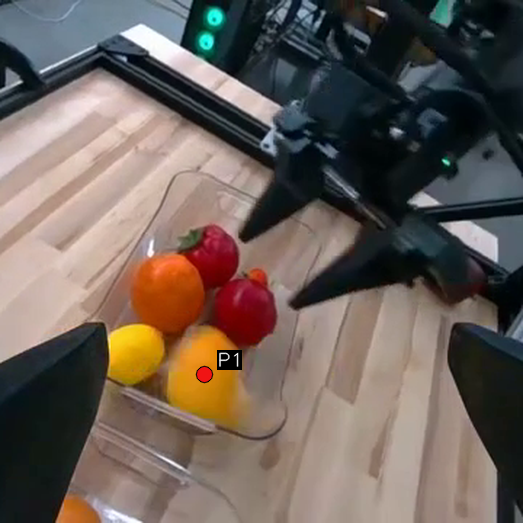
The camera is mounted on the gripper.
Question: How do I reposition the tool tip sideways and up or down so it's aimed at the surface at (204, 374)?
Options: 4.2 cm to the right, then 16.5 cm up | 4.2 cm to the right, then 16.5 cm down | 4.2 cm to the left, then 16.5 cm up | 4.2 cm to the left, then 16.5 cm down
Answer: 4.2 cm to the left, then 16.5 cm down

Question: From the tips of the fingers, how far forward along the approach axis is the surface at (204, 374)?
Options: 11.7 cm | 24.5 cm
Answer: 24.5 cm

